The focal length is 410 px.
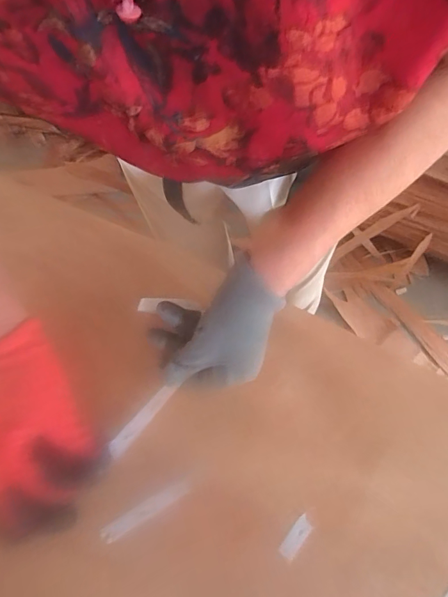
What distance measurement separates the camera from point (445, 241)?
1.070 m

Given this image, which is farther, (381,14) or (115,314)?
(115,314)

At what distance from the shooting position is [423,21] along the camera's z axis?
189 mm

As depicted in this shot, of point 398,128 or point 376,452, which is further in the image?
point 376,452

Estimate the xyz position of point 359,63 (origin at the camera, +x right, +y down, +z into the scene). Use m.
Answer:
(0.072, -0.124, 0.216)

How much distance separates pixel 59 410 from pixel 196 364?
0.382 feet

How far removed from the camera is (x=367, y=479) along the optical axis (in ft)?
1.154

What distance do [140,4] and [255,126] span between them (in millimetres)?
90

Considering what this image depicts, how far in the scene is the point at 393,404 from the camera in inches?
15.48

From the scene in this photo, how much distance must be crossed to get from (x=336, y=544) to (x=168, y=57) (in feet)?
1.216

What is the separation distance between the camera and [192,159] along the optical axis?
285 mm

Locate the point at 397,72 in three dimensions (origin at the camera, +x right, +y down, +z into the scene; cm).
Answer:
(9.2, -12.0, 21.7)

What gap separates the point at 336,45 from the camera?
19.9 centimetres

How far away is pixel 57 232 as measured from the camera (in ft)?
1.570

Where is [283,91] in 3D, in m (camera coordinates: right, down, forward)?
(0.031, -0.110, 0.216)

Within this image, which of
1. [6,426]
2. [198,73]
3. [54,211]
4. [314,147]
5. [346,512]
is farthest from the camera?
[54,211]

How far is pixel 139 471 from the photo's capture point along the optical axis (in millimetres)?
367

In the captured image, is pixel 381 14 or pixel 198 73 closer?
pixel 381 14

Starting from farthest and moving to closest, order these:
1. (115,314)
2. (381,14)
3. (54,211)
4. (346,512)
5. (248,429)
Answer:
(54,211) → (115,314) → (248,429) → (346,512) → (381,14)

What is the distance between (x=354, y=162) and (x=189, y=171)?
12.5 centimetres

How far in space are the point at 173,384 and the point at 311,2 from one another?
29.4 centimetres

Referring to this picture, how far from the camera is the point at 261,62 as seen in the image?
20.4 cm

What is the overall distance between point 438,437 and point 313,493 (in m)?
0.130
